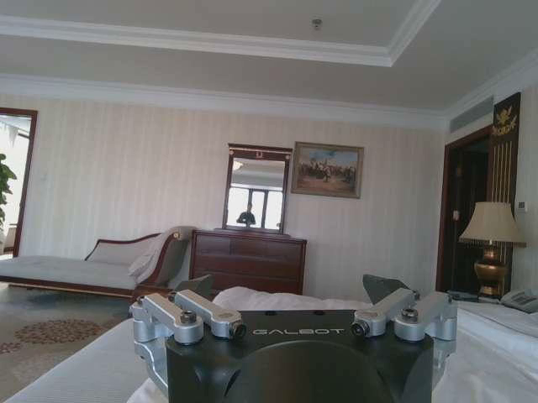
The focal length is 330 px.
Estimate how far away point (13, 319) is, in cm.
272.1
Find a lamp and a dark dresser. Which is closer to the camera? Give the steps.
Lamp: pixel (492, 230), depth ≈ 240.3 cm
Dark dresser: pixel (256, 260), depth ≈ 328.6 cm
Compare the depths: 240.3 < 328.6
Closer: lamp
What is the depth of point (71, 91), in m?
3.82
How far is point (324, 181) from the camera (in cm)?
378.3
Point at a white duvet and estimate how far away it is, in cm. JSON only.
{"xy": [492, 368], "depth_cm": 102.3}
